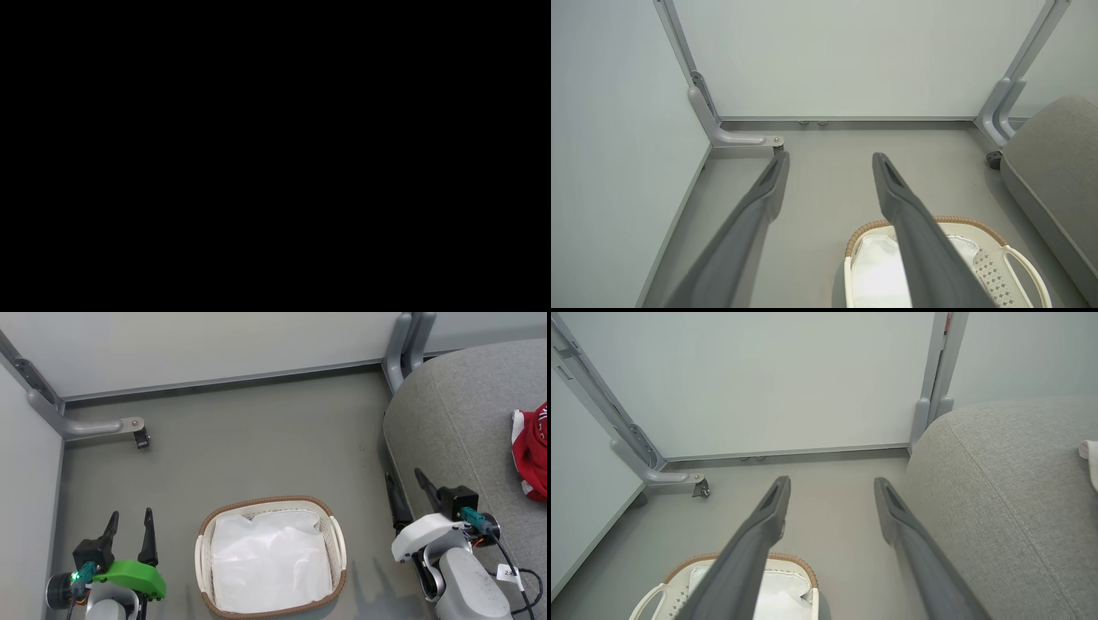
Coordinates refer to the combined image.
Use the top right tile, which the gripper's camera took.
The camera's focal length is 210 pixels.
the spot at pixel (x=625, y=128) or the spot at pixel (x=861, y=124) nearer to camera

The spot at pixel (x=625, y=128)

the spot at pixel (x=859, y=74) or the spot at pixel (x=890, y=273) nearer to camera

The spot at pixel (x=890, y=273)

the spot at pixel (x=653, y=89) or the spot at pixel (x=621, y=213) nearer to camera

The spot at pixel (x=621, y=213)

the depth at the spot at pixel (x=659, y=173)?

~39.2 centimetres

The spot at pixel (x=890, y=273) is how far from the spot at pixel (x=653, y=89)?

~57.1 centimetres

